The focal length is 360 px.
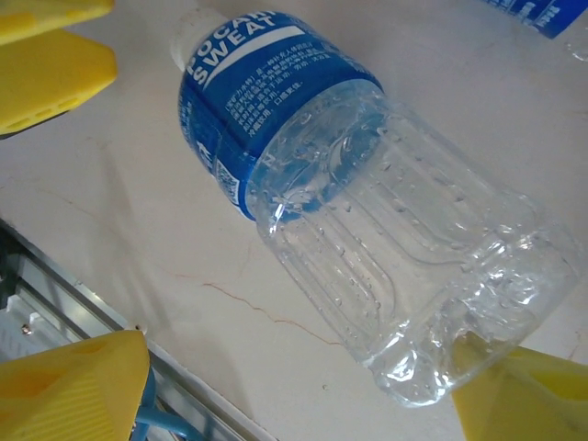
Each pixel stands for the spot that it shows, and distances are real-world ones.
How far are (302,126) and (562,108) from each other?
0.310 feet

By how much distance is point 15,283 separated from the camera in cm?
29.8

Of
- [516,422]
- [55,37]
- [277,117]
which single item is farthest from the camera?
[55,37]

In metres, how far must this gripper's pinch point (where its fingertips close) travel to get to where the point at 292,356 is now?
0.107

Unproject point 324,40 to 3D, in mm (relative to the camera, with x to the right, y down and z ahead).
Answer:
(11, -59, 118)

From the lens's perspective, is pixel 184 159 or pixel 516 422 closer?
pixel 516 422

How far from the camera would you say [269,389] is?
0.670 ft

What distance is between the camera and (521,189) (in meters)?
0.134

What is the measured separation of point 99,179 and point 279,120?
175 millimetres

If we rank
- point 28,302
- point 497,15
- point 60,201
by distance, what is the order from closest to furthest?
point 497,15, point 60,201, point 28,302

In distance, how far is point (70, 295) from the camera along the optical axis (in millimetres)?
269

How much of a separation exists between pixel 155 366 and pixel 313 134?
208mm

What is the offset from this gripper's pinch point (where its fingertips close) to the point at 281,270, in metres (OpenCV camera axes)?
(-0.007, -0.008, 0.092)

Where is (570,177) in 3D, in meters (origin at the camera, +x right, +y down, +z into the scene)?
(0.099, -0.015, 0.128)

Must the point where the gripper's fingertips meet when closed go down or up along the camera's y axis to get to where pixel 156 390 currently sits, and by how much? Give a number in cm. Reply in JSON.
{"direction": "down", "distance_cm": 8.1}

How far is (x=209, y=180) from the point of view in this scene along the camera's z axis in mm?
194

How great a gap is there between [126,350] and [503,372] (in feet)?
0.267

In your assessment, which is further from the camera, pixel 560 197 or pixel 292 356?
pixel 292 356

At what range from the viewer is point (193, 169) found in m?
0.197

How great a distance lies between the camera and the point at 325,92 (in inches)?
4.10

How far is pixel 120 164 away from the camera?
0.720ft

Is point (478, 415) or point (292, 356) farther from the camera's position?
point (292, 356)

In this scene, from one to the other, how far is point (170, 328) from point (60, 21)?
18.0 cm

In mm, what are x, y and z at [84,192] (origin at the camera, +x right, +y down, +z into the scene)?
(-138, -19, 238)

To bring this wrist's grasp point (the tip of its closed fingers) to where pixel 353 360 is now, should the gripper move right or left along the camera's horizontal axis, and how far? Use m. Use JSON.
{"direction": "right", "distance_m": 0.029}

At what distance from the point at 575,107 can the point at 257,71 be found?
109mm

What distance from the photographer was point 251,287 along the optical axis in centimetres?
19.6
